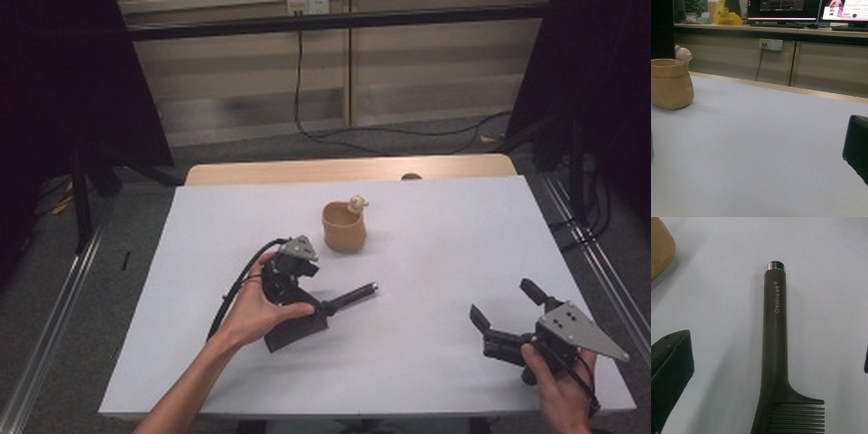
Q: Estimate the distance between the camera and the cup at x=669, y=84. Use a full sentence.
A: The distance between the camera and the cup at x=669, y=84 comes out to 30.9 centimeters.
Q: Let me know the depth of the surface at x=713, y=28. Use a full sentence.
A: By my estimate, the surface at x=713, y=28 is 145.0 centimeters from the camera.
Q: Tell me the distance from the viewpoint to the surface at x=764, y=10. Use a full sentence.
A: The z-distance from the camera to the surface at x=764, y=10 is 176.5 centimeters.
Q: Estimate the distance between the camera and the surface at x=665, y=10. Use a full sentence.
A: In this image, the depth of the surface at x=665, y=10 is roughly 125.3 centimeters.
